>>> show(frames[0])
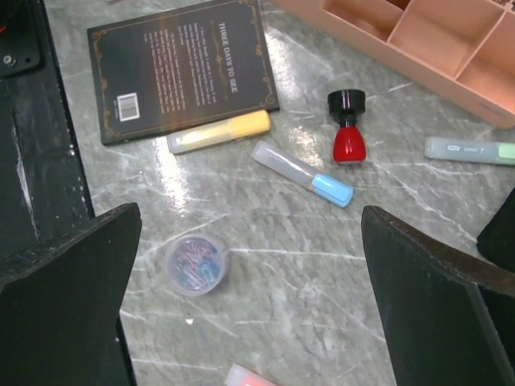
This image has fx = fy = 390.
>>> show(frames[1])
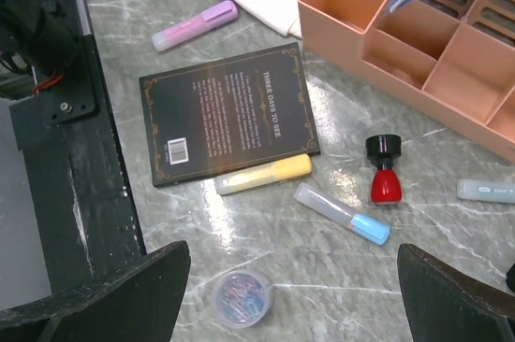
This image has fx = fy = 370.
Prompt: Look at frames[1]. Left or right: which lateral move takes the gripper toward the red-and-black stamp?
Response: Right

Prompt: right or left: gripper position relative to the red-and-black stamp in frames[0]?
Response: Left

